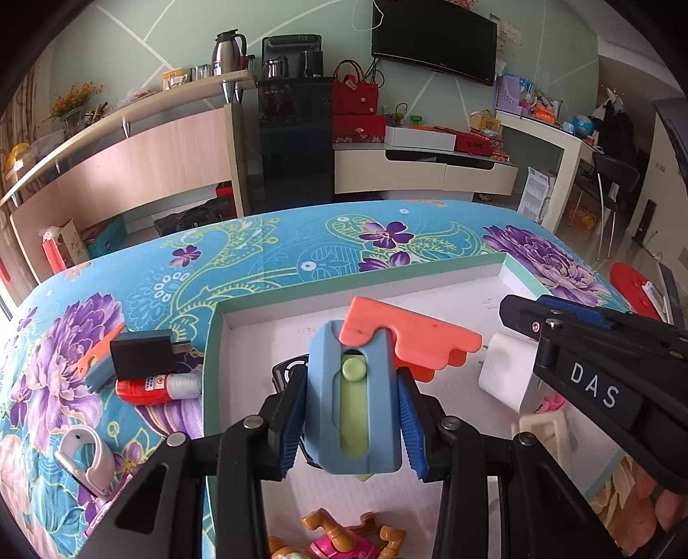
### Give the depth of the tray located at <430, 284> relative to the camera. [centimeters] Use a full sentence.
In camera coordinates, the tray located at <430, 284> has a depth of 24.2 cm.

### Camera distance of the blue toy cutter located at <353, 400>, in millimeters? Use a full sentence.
The depth of the blue toy cutter located at <353, 400> is 101 mm.

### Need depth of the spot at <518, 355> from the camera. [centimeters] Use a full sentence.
The spot at <518, 355> is at a depth of 12.1 cm.

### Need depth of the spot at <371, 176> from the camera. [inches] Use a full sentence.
The spot at <371, 176> lies at roughly 48.4 in from the camera.

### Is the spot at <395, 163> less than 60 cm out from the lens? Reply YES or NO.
NO

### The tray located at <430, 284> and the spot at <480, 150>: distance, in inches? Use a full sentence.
The direct distance between the tray located at <430, 284> and the spot at <480, 150> works out to 66.2 in.

